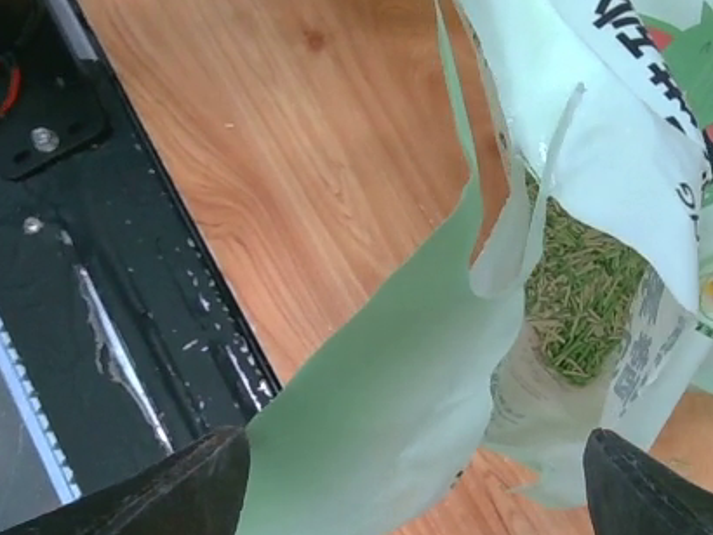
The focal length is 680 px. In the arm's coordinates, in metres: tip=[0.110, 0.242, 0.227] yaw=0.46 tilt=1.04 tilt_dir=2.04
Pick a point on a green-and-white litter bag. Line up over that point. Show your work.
Green-and-white litter bag: at (581, 42)
Where the gripper would land: (421, 454)
Gap right in the picture ~ 0.042 m
Gap up in the picture ~ 0.105 m
Picture right, in the arm's axes = (cos(yaw), sin(yaw)) = (cos(0.46), sin(0.46)) = (0.896, 0.444)
Picture up, in the arm's axes = (-sin(yaw), cos(yaw)) = (-0.444, 0.896)
Move = gap right * picture right + gap up * picture up = 0.042 * (0.896, 0.444) + 0.105 * (-0.444, 0.896) = (-0.009, 0.113) m
Goal = tip + move = (0.110, 0.242) + (-0.009, 0.113) = (0.101, 0.355) m
Length of the move = sqrt((-0.009)**2 + 0.113**2) = 0.113 m
Lined up before moving (within 0.02 m)? 0.113 >= 0.02, so no
